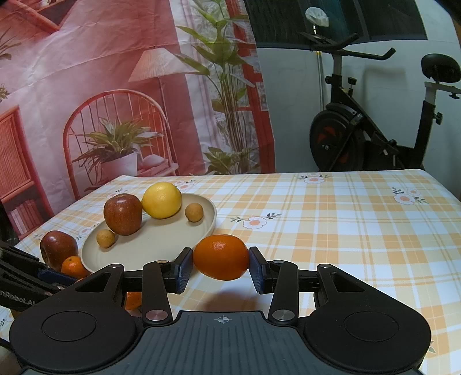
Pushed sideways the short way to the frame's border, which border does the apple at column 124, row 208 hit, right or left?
left
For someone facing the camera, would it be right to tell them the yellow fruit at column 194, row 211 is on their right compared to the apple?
no
